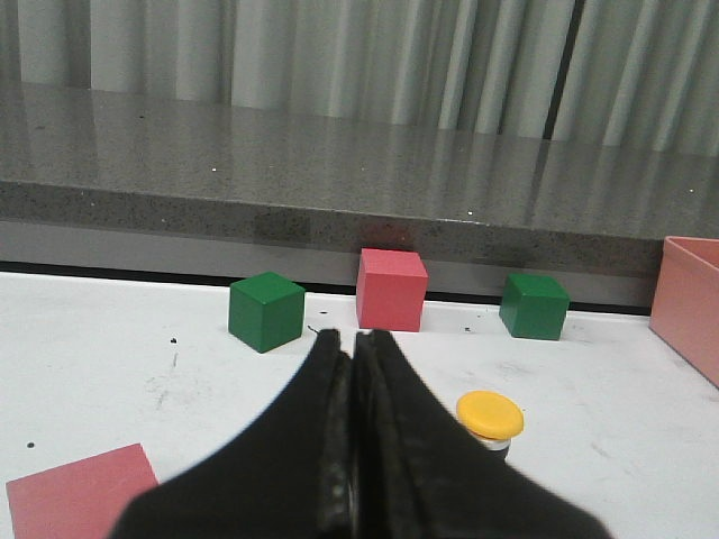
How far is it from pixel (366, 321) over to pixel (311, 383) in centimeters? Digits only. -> 42.9
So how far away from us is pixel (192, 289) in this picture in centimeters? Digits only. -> 56.1
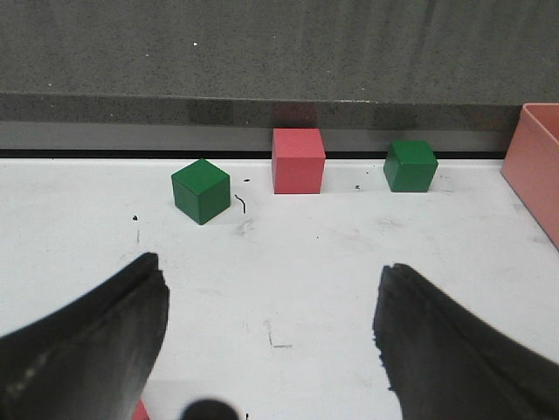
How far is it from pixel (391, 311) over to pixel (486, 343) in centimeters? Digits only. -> 3.2
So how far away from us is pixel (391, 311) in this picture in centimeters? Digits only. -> 10.7
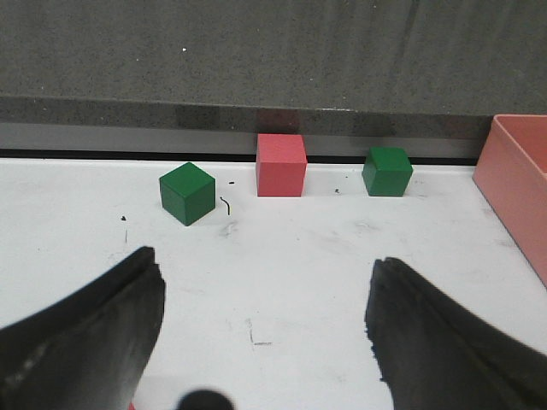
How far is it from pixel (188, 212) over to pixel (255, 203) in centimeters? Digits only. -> 9.2
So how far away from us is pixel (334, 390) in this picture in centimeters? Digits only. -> 37.6
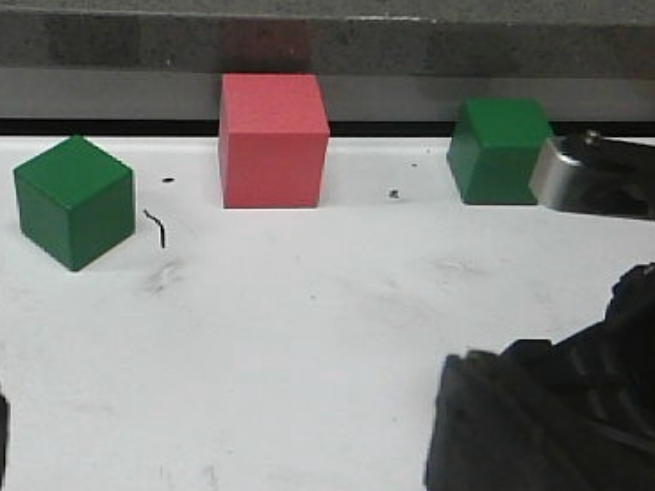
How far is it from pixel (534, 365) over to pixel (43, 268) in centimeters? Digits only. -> 27.7
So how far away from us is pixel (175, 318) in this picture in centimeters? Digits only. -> 46.5
